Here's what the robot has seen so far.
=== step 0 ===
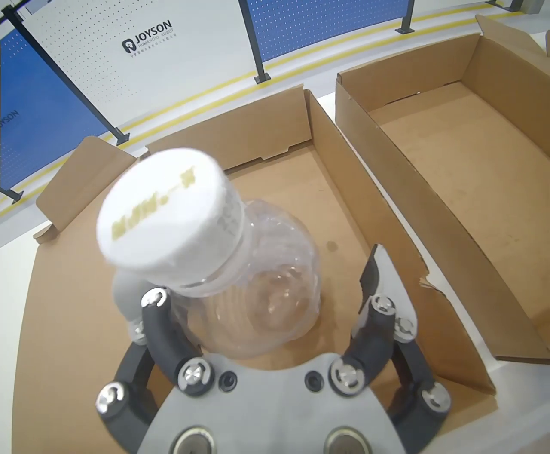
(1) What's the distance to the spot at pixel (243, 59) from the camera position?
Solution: 176.1 cm
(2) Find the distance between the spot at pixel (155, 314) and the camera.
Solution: 7.9 cm
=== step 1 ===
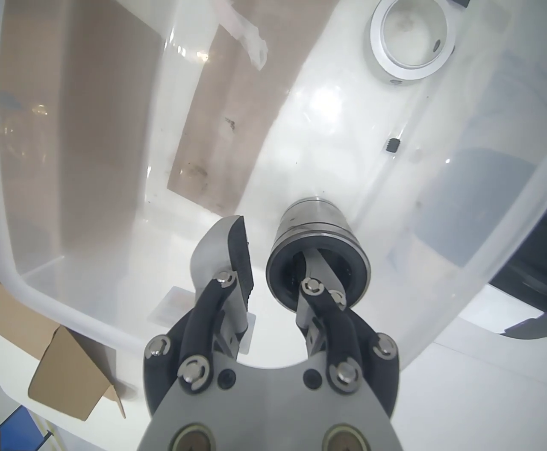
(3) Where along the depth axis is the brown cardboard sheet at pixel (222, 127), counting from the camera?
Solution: 14.1 cm
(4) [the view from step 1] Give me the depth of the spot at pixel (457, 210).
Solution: 14.0 cm
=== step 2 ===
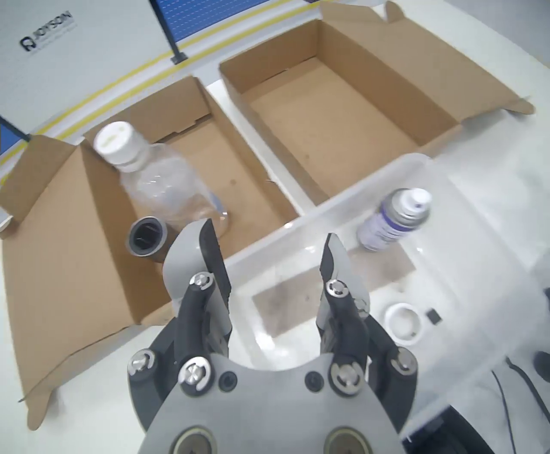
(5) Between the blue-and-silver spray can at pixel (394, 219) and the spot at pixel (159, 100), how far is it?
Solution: 38.6 cm
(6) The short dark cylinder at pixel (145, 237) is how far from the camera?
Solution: 25.2 cm
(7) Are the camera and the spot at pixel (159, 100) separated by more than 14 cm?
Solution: yes
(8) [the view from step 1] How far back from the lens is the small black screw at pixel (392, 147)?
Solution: 13.2 cm
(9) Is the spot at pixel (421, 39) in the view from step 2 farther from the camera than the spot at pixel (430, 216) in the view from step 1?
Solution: yes
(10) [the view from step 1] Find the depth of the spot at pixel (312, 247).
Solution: 11.0 cm
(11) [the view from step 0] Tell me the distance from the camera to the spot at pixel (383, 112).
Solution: 27.9 cm
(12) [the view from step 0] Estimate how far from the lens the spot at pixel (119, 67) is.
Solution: 153.9 cm
